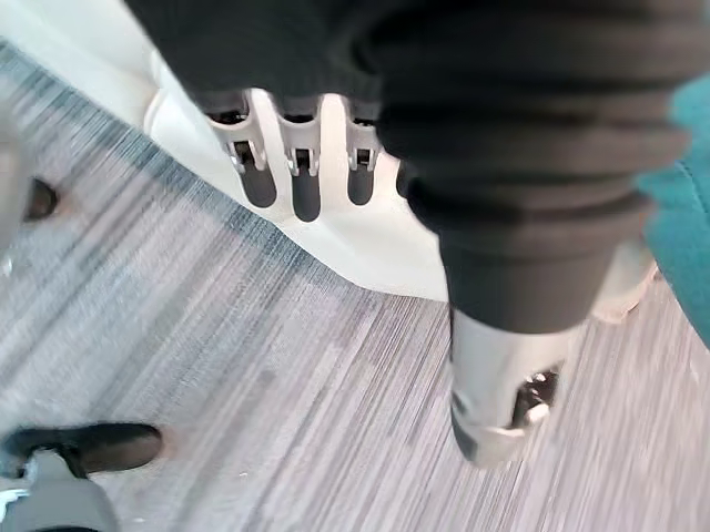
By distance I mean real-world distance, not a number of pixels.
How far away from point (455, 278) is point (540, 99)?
0.03 meters

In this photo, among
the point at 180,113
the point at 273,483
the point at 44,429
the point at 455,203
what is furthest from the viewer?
the point at 273,483

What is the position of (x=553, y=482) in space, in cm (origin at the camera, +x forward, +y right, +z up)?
(113.6, 64.1, -70.9)

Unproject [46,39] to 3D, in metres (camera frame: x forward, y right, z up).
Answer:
(0.334, -0.322, 0.237)

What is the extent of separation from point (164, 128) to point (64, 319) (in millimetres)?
318

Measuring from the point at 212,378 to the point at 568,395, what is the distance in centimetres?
118.8

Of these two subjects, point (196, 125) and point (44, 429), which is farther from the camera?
point (44, 429)

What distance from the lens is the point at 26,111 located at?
1.475 feet

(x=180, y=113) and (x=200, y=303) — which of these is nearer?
(x=180, y=113)

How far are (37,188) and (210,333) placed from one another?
0.30 meters

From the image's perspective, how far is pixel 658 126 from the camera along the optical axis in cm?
4.5

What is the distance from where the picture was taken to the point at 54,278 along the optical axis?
18.57 inches

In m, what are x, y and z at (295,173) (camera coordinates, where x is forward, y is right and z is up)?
(0.163, -0.033, 0.049)

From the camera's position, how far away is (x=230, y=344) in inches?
22.97

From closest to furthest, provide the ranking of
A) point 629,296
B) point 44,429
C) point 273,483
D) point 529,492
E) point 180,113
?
point 629,296, point 180,113, point 44,429, point 273,483, point 529,492

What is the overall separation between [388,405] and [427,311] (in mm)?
235

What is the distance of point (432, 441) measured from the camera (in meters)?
0.83

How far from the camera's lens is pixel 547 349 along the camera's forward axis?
0.06 meters

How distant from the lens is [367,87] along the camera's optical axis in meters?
0.06

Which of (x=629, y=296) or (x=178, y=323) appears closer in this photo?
(x=629, y=296)

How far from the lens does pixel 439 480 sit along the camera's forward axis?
84.3 centimetres

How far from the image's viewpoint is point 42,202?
0.46 metres

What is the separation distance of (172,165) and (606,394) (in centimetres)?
164.3
